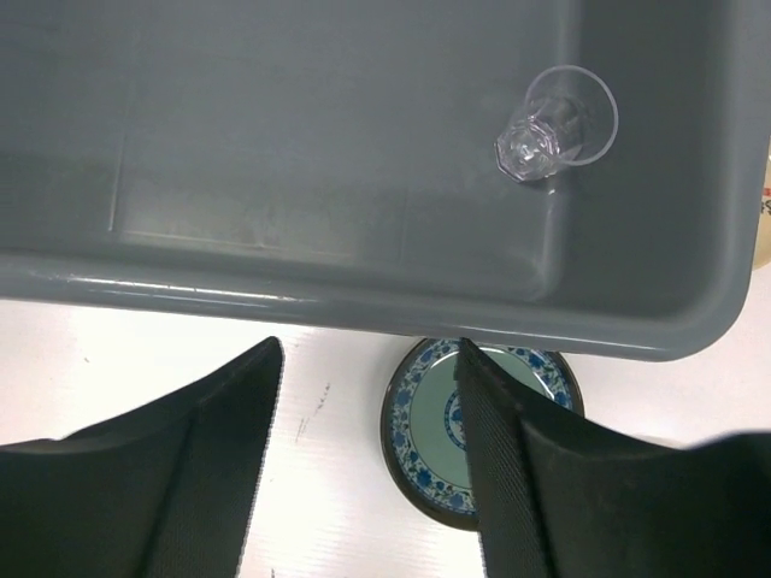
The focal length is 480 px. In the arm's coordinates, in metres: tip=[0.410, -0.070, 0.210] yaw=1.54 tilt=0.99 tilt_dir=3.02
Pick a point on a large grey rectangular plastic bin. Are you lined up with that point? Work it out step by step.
Large grey rectangular plastic bin: pixel (266, 159)
Spot straight below the gripper: (340, 343)
Offset right in the image ≈ -0.056 m
Offset up in the image ≈ 0.130 m
Image right, in the arm's axes = (cos(yaw), sin(yaw)) = (cos(1.54), sin(1.54)) = (0.031, 1.000)
Image up, in the arm's axes = (-sin(yaw), cos(yaw)) = (-1.000, 0.031)
Move = offset right * image right + offset up * image up = -0.056 * (0.031, 1.000) + 0.130 * (-1.000, 0.031) = (-0.132, -0.052) m
Goal = tip + move = (0.410, -0.070) + (-0.132, -0.052) = (0.278, -0.122) m
Distance to move = sqrt((-0.132)^2 + (-0.052)^2) = 0.142 m
Lined up (within 0.02 m)? 0.142 >= 0.02, so no
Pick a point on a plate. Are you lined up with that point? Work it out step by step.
Plate: pixel (422, 424)
Spot straight below the gripper: (340, 343)
Offset right in the image ≈ 0.060 m
Offset up in the image ≈ -0.058 m
Image right, in the arm's axes = (cos(yaw), sin(yaw)) = (cos(1.54), sin(1.54)) = (0.031, 1.000)
Image up, in the arm's axes = (-sin(yaw), cos(yaw)) = (-1.000, 0.031)
Move = offset right * image right + offset up * image up = 0.060 * (0.031, 1.000) + (-0.058) * (-1.000, 0.031) = (0.060, 0.058) m
Goal = tip + move = (0.410, -0.070) + (0.060, 0.058) = (0.470, -0.012) m
Distance to move = sqrt(0.060^2 + 0.058^2) = 0.083 m
Lined up (within 0.02 m)? 0.083 >= 0.02, so no
